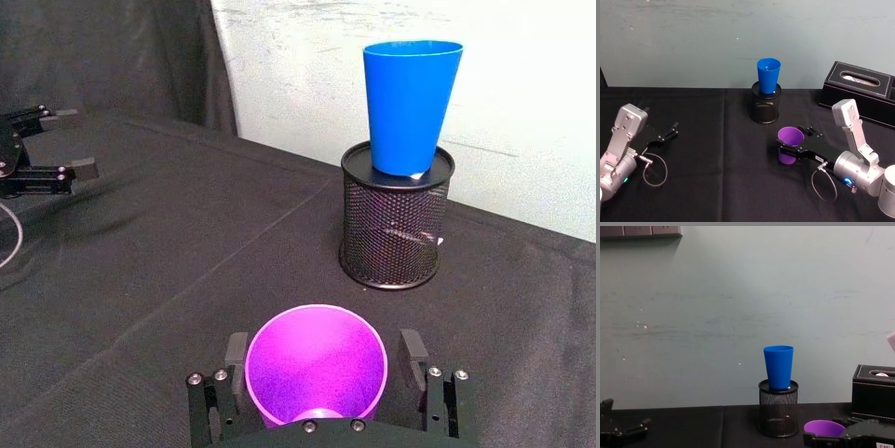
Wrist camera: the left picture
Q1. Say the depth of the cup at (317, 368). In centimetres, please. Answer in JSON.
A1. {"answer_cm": 17.3}

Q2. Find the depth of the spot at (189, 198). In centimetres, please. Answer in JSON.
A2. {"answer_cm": 44.9}

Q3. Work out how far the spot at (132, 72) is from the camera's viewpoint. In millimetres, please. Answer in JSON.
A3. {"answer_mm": 788}

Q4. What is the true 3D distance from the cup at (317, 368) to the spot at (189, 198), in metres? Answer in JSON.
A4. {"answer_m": 0.326}

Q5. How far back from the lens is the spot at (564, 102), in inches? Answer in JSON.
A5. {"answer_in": 20.1}

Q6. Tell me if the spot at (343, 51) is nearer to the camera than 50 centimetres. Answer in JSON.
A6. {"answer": false}

